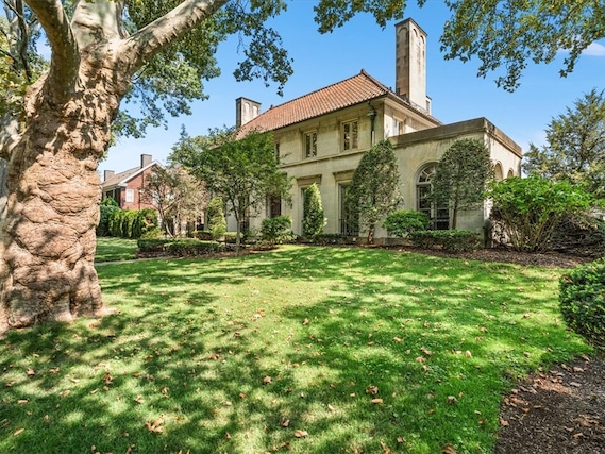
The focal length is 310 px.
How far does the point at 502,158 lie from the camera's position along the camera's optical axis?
13320mm

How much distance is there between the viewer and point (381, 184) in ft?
43.0

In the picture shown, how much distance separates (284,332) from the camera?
4271mm

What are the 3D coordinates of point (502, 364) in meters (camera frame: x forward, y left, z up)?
(3.53, -2.31, -1.58)

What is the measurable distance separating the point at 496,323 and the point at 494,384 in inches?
68.1

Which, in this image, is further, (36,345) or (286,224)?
(286,224)

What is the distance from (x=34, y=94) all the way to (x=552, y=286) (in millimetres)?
9549

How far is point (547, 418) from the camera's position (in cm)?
267

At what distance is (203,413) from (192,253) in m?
10.3

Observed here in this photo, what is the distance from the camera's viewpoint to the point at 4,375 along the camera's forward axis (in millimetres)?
3116

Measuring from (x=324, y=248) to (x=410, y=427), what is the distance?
10.1 metres

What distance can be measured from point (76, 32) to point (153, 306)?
4.09 m

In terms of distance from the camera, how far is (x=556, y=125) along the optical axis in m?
22.3

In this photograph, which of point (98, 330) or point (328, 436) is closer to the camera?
point (328, 436)

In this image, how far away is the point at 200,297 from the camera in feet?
18.9

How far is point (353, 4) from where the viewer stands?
8470mm

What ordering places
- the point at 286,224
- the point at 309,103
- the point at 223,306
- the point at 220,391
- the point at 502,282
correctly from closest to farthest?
the point at 220,391, the point at 223,306, the point at 502,282, the point at 286,224, the point at 309,103

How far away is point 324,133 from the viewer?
56.1 ft

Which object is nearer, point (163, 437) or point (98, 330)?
point (163, 437)

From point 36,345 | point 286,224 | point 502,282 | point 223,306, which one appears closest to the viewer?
point 36,345

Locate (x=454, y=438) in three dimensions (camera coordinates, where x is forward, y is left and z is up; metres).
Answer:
(2.39, -1.19, -1.65)

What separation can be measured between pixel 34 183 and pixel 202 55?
7.79 meters

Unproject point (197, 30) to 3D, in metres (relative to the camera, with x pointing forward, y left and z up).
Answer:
(9.05, 3.01, 5.64)
